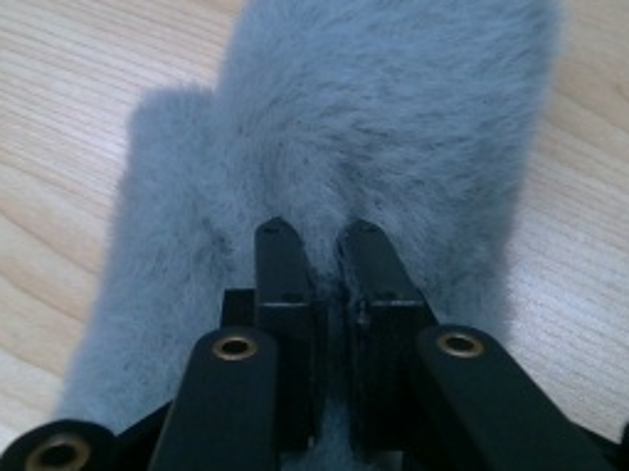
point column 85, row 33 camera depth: 16.3 centimetres
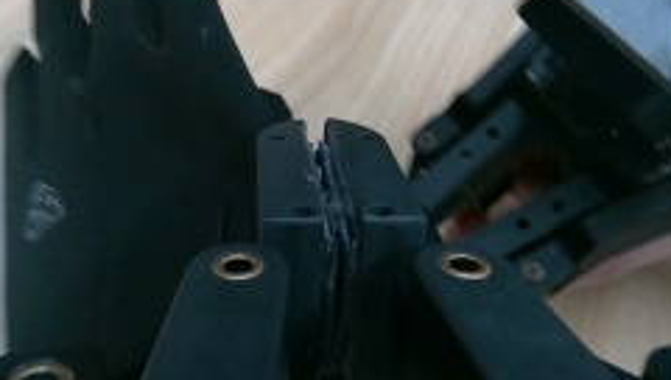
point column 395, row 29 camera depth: 31.4 centimetres
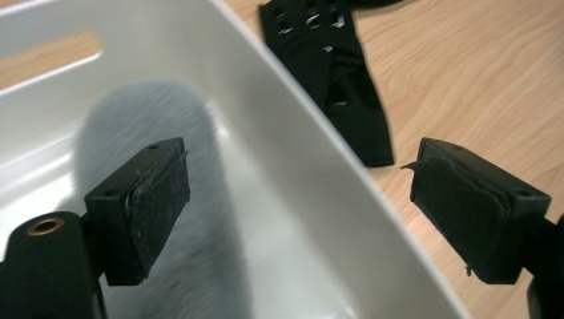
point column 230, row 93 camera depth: 22.7 centimetres
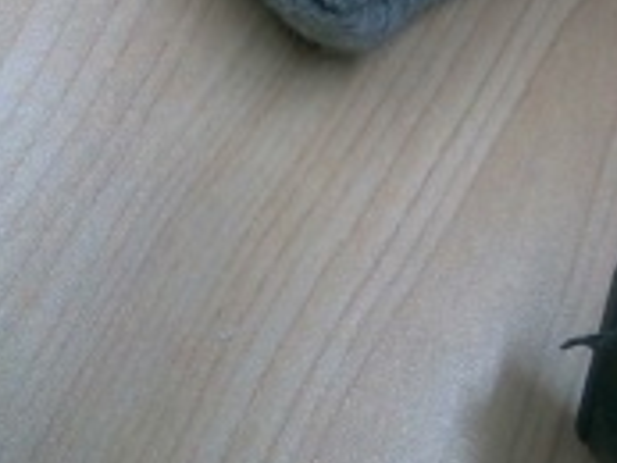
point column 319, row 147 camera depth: 11.5 centimetres
